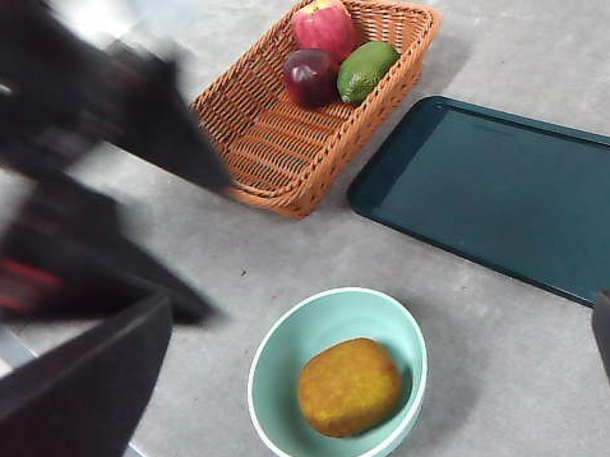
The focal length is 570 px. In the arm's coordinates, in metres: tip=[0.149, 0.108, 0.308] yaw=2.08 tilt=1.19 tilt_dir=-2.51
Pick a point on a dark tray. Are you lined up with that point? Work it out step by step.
Dark tray: pixel (523, 192)
Going straight down, the gripper lands: below the image
Offset right in the image ≈ 0.052 m
Offset up in the image ≈ 0.281 m
Image right, in the arm's axes = (cos(yaw), sin(yaw)) = (cos(2.08), sin(2.08)) = (-0.487, 0.873)
Image up, in the arm's axes = (-sin(yaw), cos(yaw)) = (-0.873, -0.487)
Move = offset right * image right + offset up * image up = 0.052 * (-0.487, 0.873) + 0.281 * (-0.873, -0.487) = (-0.271, -0.091) m
Target = tip + move = (0.149, 0.108) + (-0.271, -0.091) = (-0.122, 0.017) m
Distance to move = sqrt((-0.271)^2 + (-0.091)^2) = 0.286 m
Lined up (within 0.02 m)? 0.286 >= 0.02, so no
